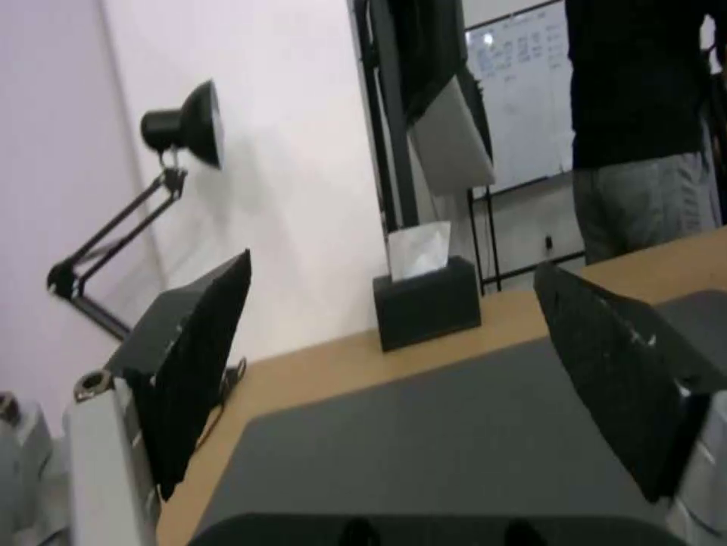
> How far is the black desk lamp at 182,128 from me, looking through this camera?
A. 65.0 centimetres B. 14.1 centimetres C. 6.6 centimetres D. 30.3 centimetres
A. 65.0 centimetres
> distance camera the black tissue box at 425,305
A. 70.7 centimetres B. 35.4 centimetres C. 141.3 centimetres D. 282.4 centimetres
A. 70.7 centimetres
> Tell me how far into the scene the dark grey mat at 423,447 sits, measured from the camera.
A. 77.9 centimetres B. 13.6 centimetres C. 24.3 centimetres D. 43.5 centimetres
D. 43.5 centimetres
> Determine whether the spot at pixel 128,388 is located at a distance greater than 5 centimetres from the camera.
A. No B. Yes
B. Yes
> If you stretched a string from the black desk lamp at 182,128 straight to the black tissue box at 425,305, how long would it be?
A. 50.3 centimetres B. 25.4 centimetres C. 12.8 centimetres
A. 50.3 centimetres
